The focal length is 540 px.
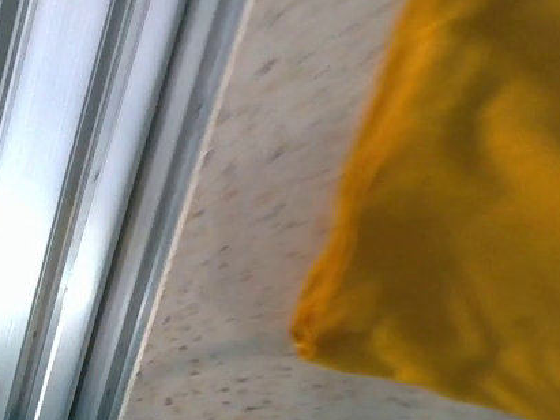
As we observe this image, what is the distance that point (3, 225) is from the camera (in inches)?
6.03

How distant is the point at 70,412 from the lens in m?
0.168

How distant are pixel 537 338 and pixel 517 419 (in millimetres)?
36

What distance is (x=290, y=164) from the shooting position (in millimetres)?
173

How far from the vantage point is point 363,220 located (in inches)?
6.79

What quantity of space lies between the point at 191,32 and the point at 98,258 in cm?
7.4

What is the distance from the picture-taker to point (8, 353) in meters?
0.159

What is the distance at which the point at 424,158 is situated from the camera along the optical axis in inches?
6.87

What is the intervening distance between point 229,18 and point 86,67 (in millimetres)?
44

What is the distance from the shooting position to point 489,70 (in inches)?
6.89

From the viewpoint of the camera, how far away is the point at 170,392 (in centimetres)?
17.5

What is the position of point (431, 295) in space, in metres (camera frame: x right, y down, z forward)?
(0.051, 0.029, 0.187)

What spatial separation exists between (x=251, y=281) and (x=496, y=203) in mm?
87

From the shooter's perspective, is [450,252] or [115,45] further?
[450,252]

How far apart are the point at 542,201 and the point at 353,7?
0.091 meters

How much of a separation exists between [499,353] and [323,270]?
3.08 inches

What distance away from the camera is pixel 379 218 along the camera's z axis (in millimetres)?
175

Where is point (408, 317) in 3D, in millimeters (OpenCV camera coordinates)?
(43, 37, 185)

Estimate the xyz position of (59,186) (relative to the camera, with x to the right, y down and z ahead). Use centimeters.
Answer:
(-6.6, -0.7, 15.6)
